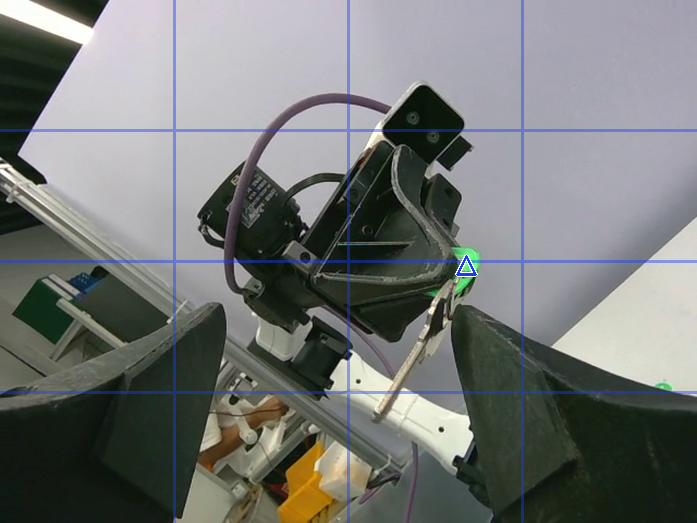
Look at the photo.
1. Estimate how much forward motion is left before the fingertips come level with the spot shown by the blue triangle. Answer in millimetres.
16 mm forward.
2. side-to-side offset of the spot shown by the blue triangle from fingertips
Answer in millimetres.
About 46 mm right.
